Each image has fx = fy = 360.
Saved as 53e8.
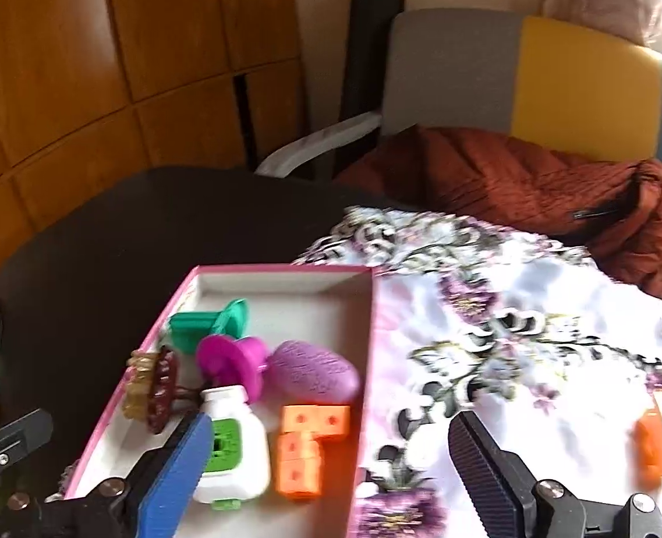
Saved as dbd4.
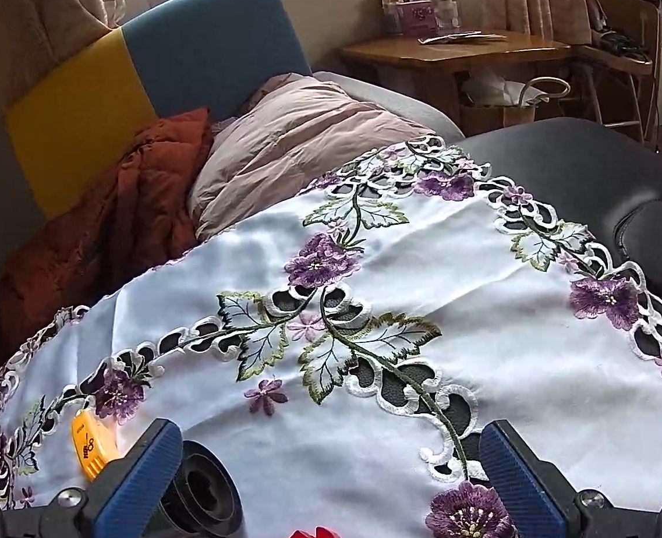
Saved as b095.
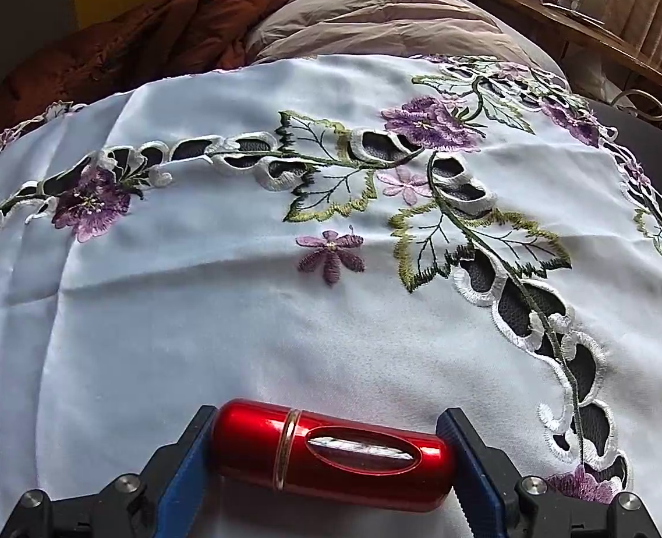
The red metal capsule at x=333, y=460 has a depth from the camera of 8.7cm.
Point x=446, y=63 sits 29.6cm from the camera.
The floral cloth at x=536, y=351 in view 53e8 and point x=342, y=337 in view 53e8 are 16.8cm apart.
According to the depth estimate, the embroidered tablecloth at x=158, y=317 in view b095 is 13.2cm from the camera.
